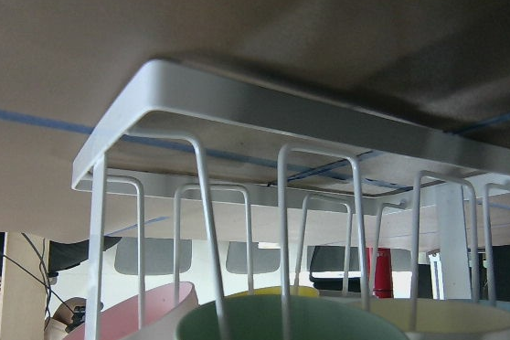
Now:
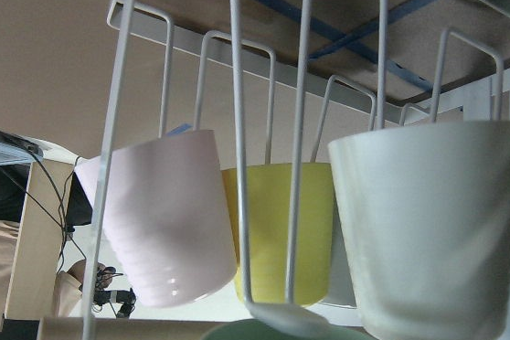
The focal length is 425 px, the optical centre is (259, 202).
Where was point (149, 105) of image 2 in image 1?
[124, 211]
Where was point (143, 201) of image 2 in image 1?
out of view
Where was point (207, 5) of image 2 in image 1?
[174, 162]
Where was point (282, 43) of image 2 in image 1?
[254, 175]
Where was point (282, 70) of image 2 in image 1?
[256, 192]
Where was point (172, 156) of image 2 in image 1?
out of view
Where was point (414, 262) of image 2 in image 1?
out of view
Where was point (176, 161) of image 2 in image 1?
out of view
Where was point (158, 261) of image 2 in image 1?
out of view
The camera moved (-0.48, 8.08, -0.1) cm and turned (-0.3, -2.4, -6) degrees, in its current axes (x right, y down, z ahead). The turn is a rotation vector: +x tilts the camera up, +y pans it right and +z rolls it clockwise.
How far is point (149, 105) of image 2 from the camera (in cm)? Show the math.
In image 1: (124, 211)
Lens distortion: small
Without the rotation = (124, 211) rotated by (0.3, 2.4, 6) degrees = (143, 196)
Shift in y = 196 − 105 = 91 px
Pixels from centre = 196 − 202 = -6 px
Depth = (focal length × move down − pixels from centre × move ahead) ÷ shift = (425 × 8.08 − (-6) × (-0.1)) ÷ 91 = (3434 − 0.6) ÷ 91 = 3433.4 ÷ 91 = 37.7 cm
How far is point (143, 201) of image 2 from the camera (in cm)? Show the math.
In image 1: out of view, so can't triangulate
Depth ≈ 19.8 cm
